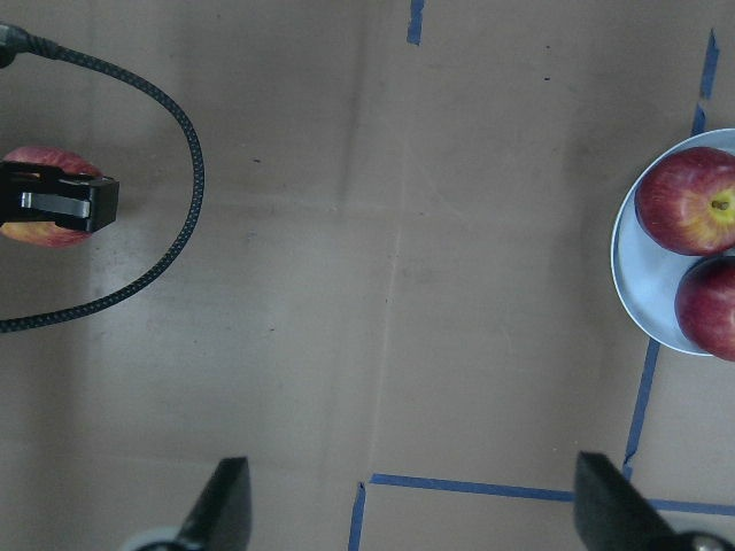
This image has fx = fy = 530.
[request] On which side, left or right, of the fingers is the apple @ x=685, y=195? Tell me briefly.
[reply] My answer: right.
[request] Approach-axis distance from fingertips to the apple @ x=685, y=195, please. Tell me briefly.
[reply] 224 mm in the pointing direction.
[request] As viewed from the wrist camera, by how much is the apple @ x=685, y=195 above or below the gripper's line? Answer in a sentence.
[reply] Moving 89 mm up aligns it.
